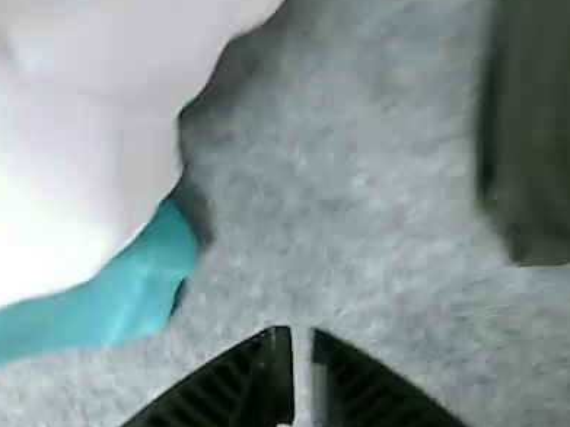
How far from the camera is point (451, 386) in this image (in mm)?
221

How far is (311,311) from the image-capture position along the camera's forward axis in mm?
211

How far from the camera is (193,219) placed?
0.653 feet

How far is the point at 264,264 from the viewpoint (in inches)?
8.07

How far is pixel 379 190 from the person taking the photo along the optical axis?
0.634 feet

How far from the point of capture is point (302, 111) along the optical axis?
18.5cm

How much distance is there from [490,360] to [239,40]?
130 millimetres

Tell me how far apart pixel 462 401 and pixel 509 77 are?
11.1cm

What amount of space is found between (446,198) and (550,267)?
0.041 m

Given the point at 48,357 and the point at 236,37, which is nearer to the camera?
the point at 236,37

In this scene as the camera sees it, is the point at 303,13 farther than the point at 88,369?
No

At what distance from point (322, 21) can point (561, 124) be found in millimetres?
72

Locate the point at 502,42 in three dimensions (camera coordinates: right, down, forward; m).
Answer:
(0.057, -0.045, 0.175)

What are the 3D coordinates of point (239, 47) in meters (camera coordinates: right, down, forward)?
(-0.012, -0.044, 0.178)

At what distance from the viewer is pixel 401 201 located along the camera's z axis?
0.638ft

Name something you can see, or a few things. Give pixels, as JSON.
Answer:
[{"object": "white shirt", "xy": [28, 72]}]

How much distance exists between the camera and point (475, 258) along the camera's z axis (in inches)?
7.91
